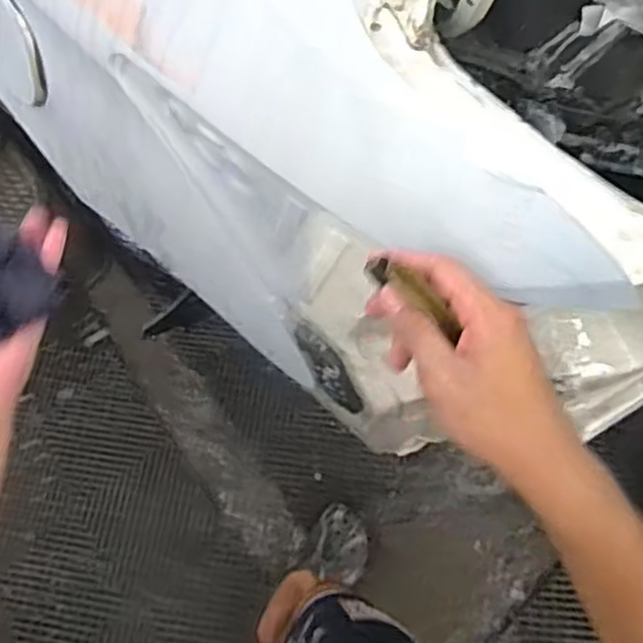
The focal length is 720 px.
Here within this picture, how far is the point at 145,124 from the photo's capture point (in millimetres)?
648

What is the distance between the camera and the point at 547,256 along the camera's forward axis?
50.7 cm

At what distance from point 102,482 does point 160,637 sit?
0.885 feet

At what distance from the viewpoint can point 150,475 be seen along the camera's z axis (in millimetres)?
1428

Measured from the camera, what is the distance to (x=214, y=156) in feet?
2.054

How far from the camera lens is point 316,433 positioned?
1.461 meters

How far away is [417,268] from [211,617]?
42.93 inches

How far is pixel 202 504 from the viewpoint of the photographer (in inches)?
55.65

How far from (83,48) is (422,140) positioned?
357 millimetres

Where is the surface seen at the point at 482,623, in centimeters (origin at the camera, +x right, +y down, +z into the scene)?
(25.9, 47.1, 134.4)

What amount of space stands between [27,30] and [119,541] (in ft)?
3.154

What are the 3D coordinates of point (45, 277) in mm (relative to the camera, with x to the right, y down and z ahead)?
(-195, -34, 504)

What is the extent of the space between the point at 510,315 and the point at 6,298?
32.5 centimetres

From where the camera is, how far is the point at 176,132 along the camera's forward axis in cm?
63.2

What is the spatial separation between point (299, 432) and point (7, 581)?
55.6cm

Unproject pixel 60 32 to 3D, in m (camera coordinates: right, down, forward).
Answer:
(-0.260, -0.287, 0.660)

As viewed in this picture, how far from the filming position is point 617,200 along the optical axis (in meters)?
0.523

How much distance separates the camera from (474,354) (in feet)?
1.333
